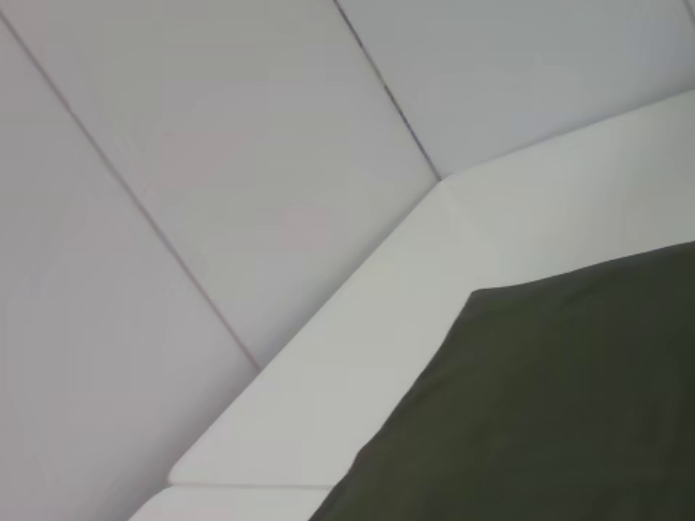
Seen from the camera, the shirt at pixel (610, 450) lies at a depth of 0.515 m.
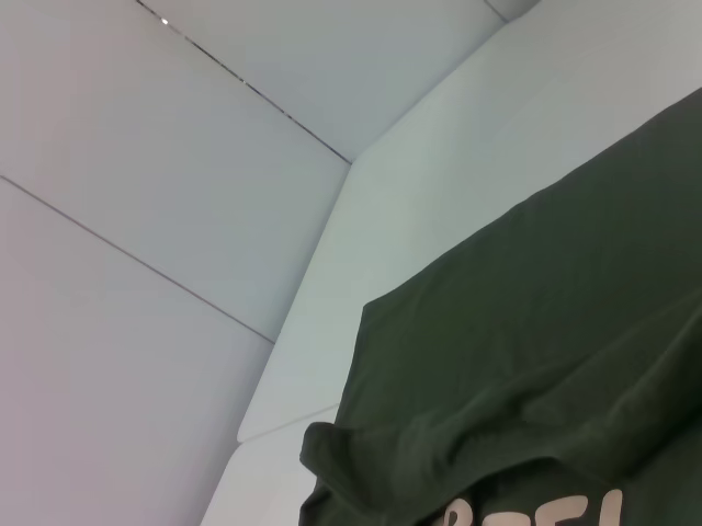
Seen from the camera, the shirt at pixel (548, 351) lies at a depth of 0.468 m.
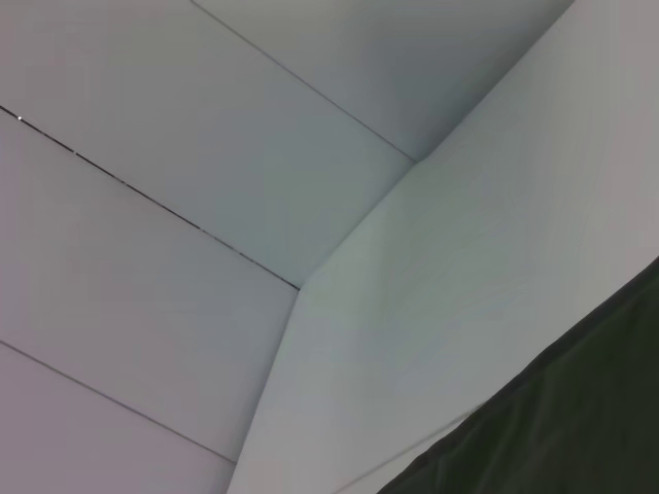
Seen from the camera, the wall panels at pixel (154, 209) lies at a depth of 1.202 m.
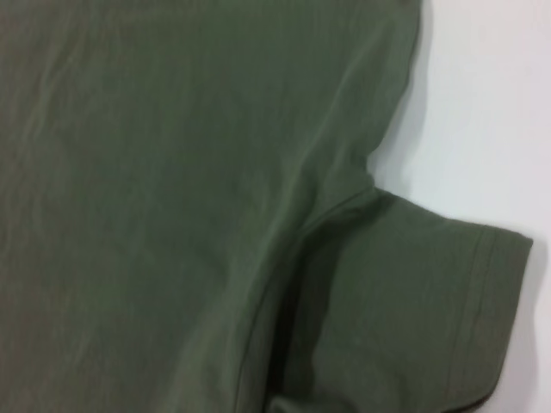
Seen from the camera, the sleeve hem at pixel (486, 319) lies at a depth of 0.213 m.
